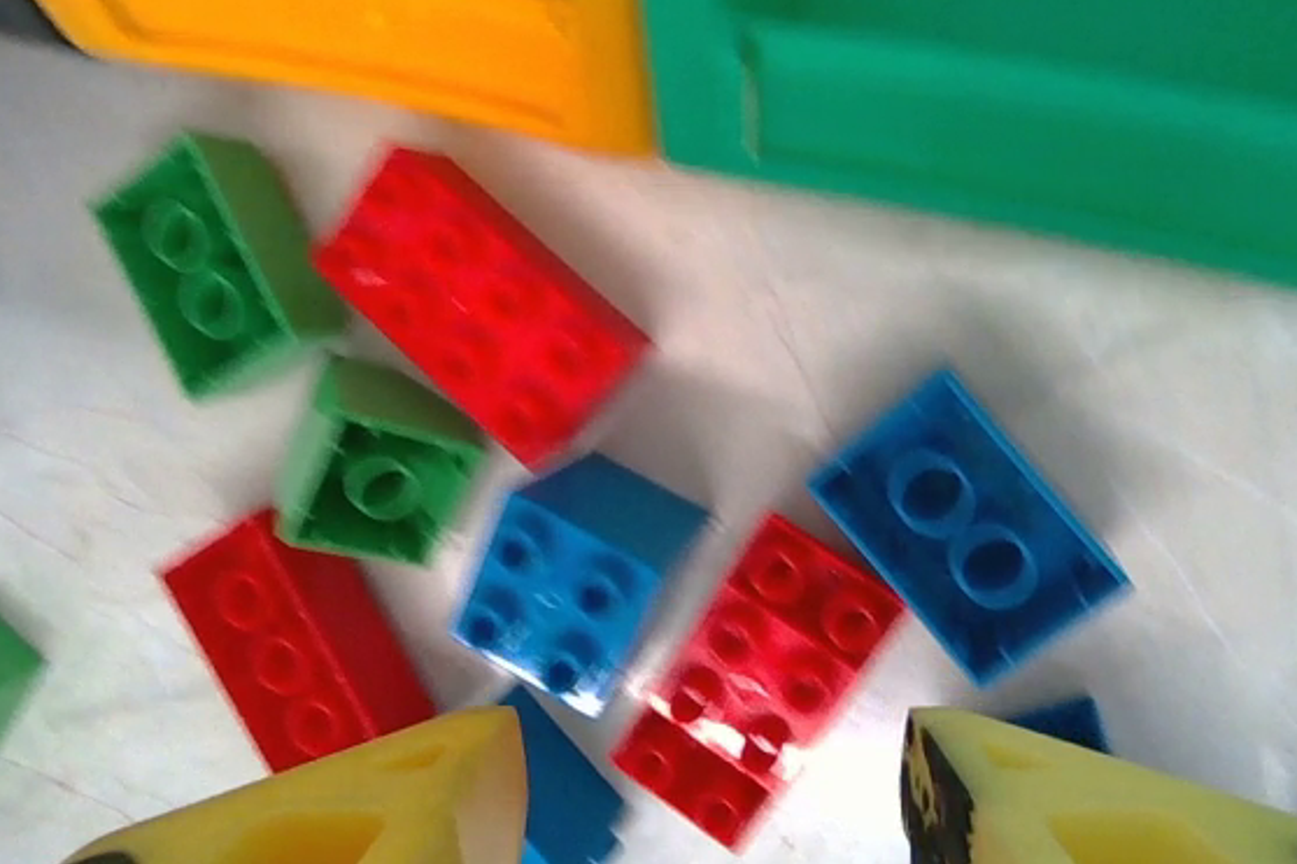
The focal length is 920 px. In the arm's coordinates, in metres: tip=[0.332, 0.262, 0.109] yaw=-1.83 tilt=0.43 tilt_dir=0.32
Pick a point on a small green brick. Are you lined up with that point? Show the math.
Small green brick: pixel (208, 238)
Spot straight below the gripper: (810, 562)
Offset right in the picture ≈ -0.125 m
Offset up in the picture ≈ 0.062 m
Picture right, in the arm's axes = (cos(yaw), sin(yaw)) = (cos(-1.83), sin(-1.83)) = (-0.256, -0.967)
Picture up, in the arm's axes = (-sin(yaw), cos(yaw)) = (0.967, -0.256)
Move = offset right * picture right + offset up * picture up = -0.125 * (-0.256, -0.967) + 0.062 * (0.967, -0.256) = (0.092, 0.105) m
Target = tip + move = (0.332, 0.262) + (0.092, 0.105) = (0.424, 0.367) m
Length of the move = sqrt(0.092^2 + 0.105^2) = 0.140 m
Lined up (within 0.02 m)? 0.140 >= 0.02, so no
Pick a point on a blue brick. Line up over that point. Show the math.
Blue brick: pixel (937, 499)
Spot straight below the gripper: (810, 562)
Offset right in the picture ≈ 0.022 m
Offset up in the picture ≈ 0.013 m
Picture right, in the arm's axes = (cos(yaw), sin(yaw)) = (cos(-1.83), sin(-1.83)) = (-0.256, -0.967)
Picture up, in the arm's axes = (-sin(yaw), cos(yaw)) = (0.967, -0.256)
Move = offset right * picture right + offset up * picture up = 0.022 * (-0.256, -0.967) + 0.013 * (0.967, -0.256) = (0.007, -0.025) m
Target = tip + move = (0.332, 0.262) + (0.007, -0.025) = (0.339, 0.237) m
Length of the move = sqrt(0.007^2 + (-0.025)^2) = 0.026 m
Lined up to begin with (within 0.02 m)? 0.026 >= 0.02, so no
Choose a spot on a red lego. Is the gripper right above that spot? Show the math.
Red lego: pixel (445, 273)
Spot straight below the gripper: (810, 562)
Offset right in the picture ≈ -0.071 m
Offset up in the picture ≈ 0.054 m
Picture right, in the arm's axes = (cos(yaw), sin(yaw)) = (cos(-1.83), sin(-1.83)) = (-0.256, -0.967)
Picture up, in the arm's axes = (-sin(yaw), cos(yaw)) = (0.967, -0.256)
Move = offset right * picture right + offset up * picture up = -0.071 * (-0.256, -0.967) + 0.054 * (0.967, -0.256) = (0.070, 0.055) m
Target = tip + move = (0.332, 0.262) + (0.070, 0.055) = (0.402, 0.317) m
Length of the move = sqrt(0.070^2 + 0.055^2) = 0.089 m
Lined up (within 0.02 m)? 0.089 >= 0.02, so no
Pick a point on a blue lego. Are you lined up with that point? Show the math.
Blue lego: pixel (592, 536)
Spot straight below the gripper: (810, 562)
Offset right in the picture ≈ -0.035 m
Offset up in the picture ≈ 0.007 m
Picture right, in the arm's axes = (cos(yaw), sin(yaw)) = (cos(-1.83), sin(-1.83)) = (-0.256, -0.967)
Picture up, in the arm's axes = (-sin(yaw), cos(yaw)) = (0.967, -0.256)
Move = offset right * picture right + offset up * picture up = -0.035 * (-0.256, -0.967) + 0.007 * (0.967, -0.256) = (0.016, 0.032) m
Target = tip + move = (0.332, 0.262) + (0.016, 0.032) = (0.348, 0.294) m
Length of the move = sqrt(0.016^2 + 0.032^2) = 0.036 m
Lined up (within 0.02 m)? 0.036 >= 0.02, so no
